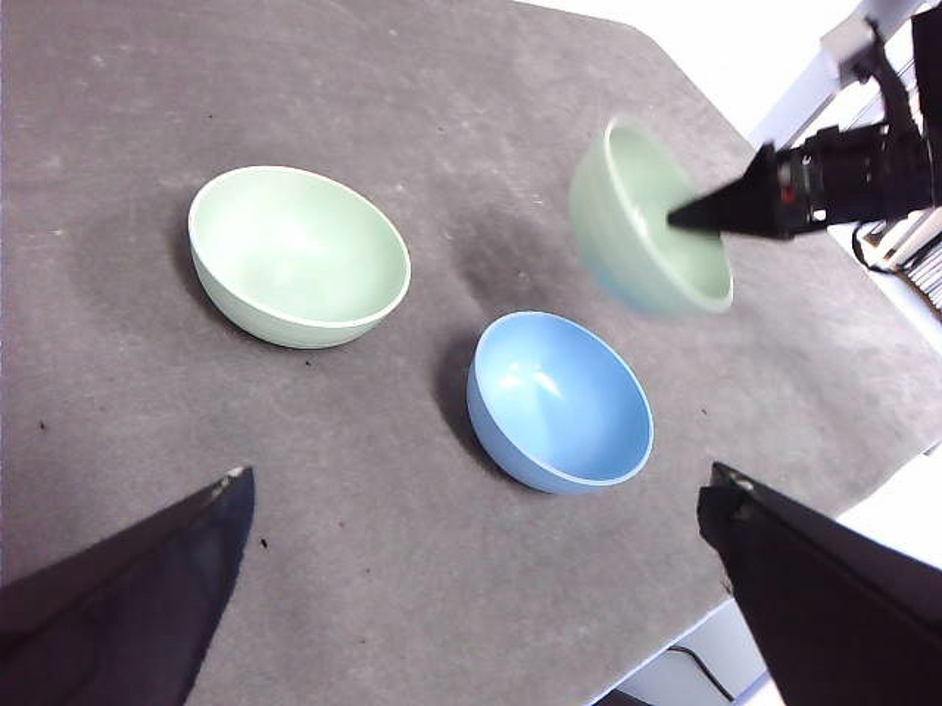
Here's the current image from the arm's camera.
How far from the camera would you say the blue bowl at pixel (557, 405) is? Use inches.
19.8
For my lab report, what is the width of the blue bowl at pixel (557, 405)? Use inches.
5.2
